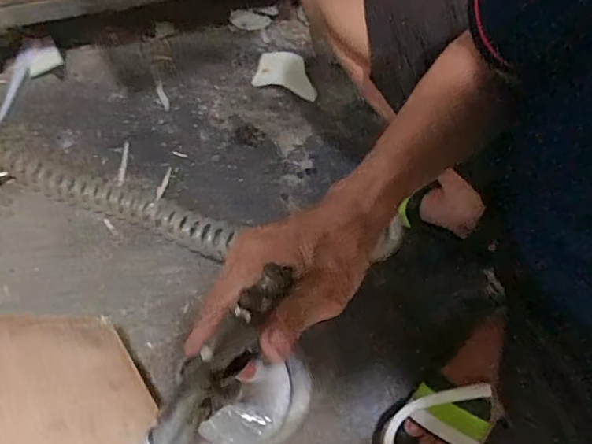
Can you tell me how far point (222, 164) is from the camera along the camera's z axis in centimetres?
86.2

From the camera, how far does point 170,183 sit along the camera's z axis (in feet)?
2.782

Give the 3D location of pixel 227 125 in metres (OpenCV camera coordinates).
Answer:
(-0.126, -0.179, 0.901)

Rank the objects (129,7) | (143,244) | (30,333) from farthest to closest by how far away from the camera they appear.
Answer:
(129,7)
(143,244)
(30,333)

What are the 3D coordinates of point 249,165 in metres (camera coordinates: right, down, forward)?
(-0.081, -0.099, 0.856)

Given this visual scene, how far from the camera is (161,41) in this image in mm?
979

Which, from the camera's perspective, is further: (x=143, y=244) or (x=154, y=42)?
(x=154, y=42)

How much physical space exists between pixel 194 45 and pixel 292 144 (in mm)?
307

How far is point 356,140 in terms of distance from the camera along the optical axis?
2.863 feet

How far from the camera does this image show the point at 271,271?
0.259 metres

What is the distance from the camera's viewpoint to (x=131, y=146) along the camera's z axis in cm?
87.8

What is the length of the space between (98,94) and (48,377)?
639 millimetres

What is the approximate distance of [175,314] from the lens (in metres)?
0.750

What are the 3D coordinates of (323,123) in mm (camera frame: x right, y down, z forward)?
(51, -179, 889)

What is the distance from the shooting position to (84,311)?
758 mm

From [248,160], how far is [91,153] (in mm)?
282

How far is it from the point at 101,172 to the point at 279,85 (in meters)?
0.363

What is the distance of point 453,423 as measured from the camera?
63.8 centimetres

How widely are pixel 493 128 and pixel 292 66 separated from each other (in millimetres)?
606

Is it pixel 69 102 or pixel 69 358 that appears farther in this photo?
pixel 69 102

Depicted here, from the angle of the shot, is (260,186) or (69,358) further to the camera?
(260,186)

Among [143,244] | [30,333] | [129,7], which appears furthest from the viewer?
[129,7]

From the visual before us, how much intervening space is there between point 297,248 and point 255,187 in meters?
0.572
